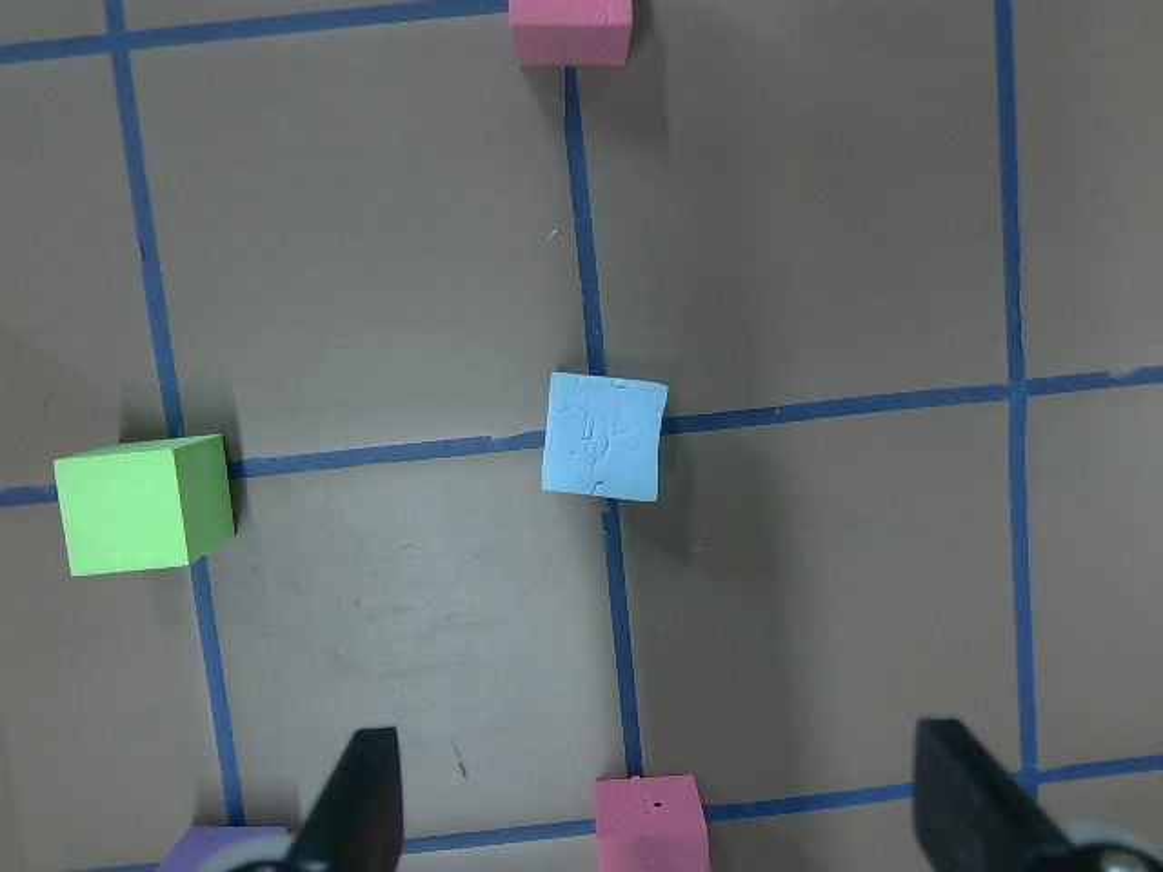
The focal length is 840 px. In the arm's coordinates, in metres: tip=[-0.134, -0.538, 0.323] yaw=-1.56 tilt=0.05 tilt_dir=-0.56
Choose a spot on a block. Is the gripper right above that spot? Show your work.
Block: pixel (142, 504)
Going straight down, the gripper lands at: (596, 500)
Error right in the picture ≈ -0.228 m
Error up in the picture ≈ 0.012 m
Picture right, in the arm's axes = (cos(yaw), sin(yaw)) = (cos(-1.56), sin(-1.56)) = (0.011, -1.000)
Picture up, in the arm's axes = (-sin(yaw), cos(yaw)) = (1.000, 0.011)
Move = error right × picture right + error up × picture up = -0.228 × (0.011, -1.000) + 0.012 × (1.000, 0.011) = (0.009, 0.228) m
New position = tip + move = (-0.134, -0.538) + (0.009, 0.228) = (-0.125, -0.310) m
Length of the move = √(0.009² + 0.228²) = 0.228 m
Lined up (within 0.02 m)? 0.228 ≥ 0.02, so no
